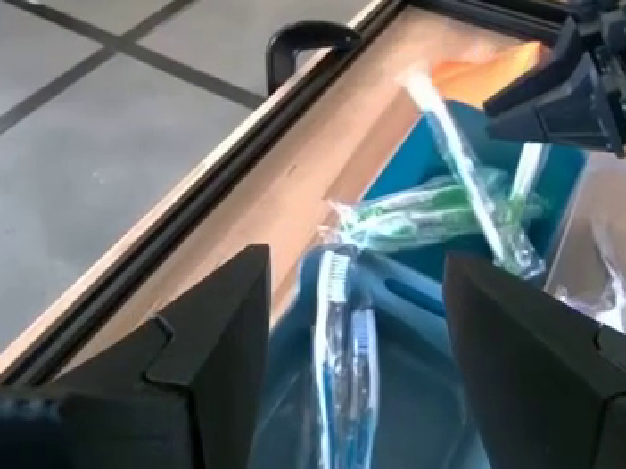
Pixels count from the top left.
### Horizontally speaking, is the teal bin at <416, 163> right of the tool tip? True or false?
True.

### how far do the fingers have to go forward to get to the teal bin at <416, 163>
Approximately 0.357 meters.

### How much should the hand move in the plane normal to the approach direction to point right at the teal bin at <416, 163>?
0.079 meters to the right, 0.092 meters down.

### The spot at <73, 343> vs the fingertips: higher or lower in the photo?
Lower.

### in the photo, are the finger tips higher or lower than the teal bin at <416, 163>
Lower.

